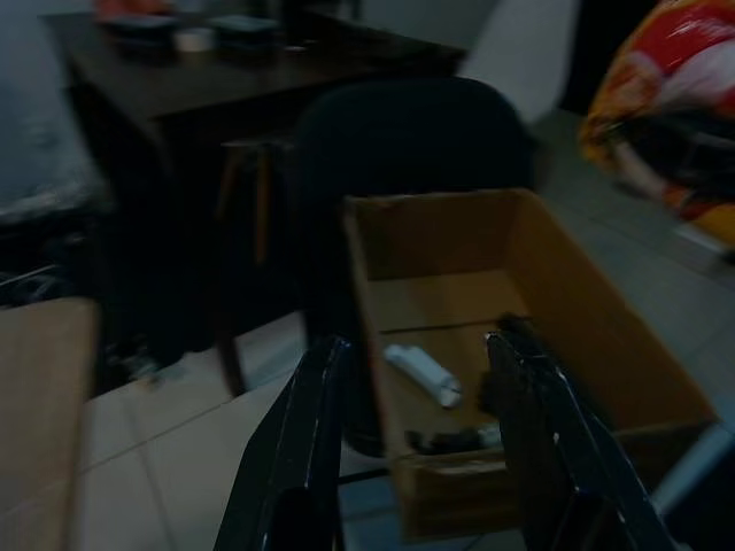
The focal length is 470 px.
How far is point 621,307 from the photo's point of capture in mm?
548

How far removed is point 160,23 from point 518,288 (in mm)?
930

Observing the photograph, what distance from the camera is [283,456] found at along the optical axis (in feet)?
0.227

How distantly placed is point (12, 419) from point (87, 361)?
48 millimetres

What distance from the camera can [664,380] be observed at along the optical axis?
49.0cm

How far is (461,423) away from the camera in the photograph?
2.021ft

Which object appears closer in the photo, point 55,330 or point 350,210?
point 55,330

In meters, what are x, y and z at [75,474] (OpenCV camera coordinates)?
(-0.155, 0.103, 0.240)

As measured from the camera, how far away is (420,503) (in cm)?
44.5

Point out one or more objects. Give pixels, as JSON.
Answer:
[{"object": "box", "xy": [575, 310]}]

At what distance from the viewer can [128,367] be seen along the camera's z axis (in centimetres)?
107.5

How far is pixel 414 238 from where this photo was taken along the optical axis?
2.585ft

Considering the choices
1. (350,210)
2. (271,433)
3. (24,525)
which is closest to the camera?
(271,433)

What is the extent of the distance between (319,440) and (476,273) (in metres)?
0.802

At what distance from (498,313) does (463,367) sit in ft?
0.446

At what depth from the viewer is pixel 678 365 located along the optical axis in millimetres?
469

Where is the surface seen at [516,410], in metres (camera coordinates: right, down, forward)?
(0.027, 0.026, 0.090)

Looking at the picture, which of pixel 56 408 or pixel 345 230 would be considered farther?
pixel 345 230
